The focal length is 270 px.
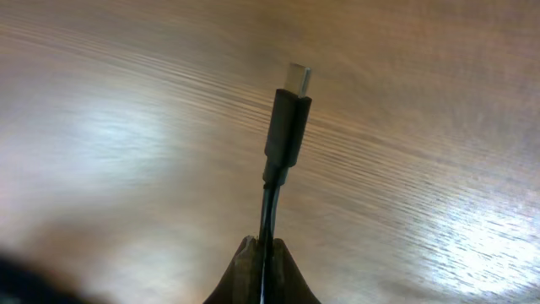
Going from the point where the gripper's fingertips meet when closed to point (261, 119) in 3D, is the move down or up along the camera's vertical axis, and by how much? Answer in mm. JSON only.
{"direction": "up", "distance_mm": 52}

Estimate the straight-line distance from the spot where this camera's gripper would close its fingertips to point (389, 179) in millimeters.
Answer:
75

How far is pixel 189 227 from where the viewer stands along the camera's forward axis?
0.190m

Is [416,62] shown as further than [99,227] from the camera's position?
No

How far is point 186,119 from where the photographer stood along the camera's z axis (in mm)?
160

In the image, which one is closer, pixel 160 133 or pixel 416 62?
pixel 416 62

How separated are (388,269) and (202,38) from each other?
160mm

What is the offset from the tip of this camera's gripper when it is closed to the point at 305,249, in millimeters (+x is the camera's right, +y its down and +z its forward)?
(23, 25, 70)

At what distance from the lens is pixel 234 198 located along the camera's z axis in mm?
169

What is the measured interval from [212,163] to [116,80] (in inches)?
3.04

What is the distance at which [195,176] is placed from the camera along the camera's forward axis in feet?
0.565

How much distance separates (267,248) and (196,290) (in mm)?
156

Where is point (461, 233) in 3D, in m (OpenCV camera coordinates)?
(0.095, 0.040, 0.132)

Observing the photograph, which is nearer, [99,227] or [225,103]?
[225,103]

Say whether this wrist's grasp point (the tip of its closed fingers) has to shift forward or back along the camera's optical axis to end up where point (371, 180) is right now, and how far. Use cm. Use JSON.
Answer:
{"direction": "forward", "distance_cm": 4.3}

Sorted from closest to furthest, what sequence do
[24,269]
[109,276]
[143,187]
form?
[143,187], [109,276], [24,269]

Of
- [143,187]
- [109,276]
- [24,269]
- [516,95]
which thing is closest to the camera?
[516,95]

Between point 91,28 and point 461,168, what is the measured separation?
0.210m

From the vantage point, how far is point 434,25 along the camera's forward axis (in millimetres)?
108

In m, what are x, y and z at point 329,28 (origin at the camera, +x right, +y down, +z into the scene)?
(0.027, -0.054, 0.120)

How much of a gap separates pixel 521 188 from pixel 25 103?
0.304 meters

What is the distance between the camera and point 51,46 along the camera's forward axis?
0.567 feet

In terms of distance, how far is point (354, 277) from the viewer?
6.34 inches

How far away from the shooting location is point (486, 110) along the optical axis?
11.2 centimetres

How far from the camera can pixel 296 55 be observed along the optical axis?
0.421ft

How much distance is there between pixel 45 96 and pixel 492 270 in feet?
0.952

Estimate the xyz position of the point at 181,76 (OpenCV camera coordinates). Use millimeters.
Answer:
(-47, -41, 151)
